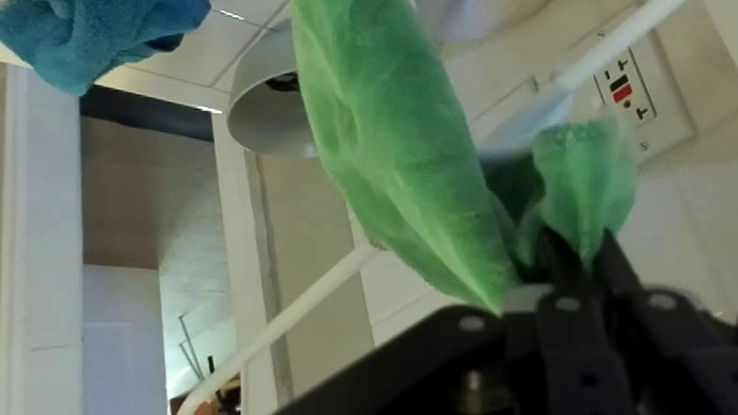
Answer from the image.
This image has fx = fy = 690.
please estimate depth for the point at x=475, y=40
Answer in metres. Reply in plain English. -> Roughly 0.626 meters.
How far apart, point to point, are the towel at x=396, y=100 and the point at x=283, y=107 in metres? Reply in plain English. -> It comes to 0.519 meters.
The point at x=61, y=217 is it farther from camera than the towel at x=396, y=100? -> Yes.
So which is further, the point at x=47, y=319 or the point at x=283, y=107? Reply in plain English. -> The farther one is the point at x=47, y=319.
Estimate the camera's range to the point at x=241, y=42. Answer in metres. Reply in plain English. -> About 0.631 meters.
I'd like to know which is nearer the camera: the point at x=164, y=193 or the point at x=453, y=211. Reply in plain English. -> The point at x=453, y=211, I think.
Give an estimate of the distance between the point at x=164, y=193 and the point at x=61, y=217. Answer in metres. Reply in plain English. -> 1.087 meters
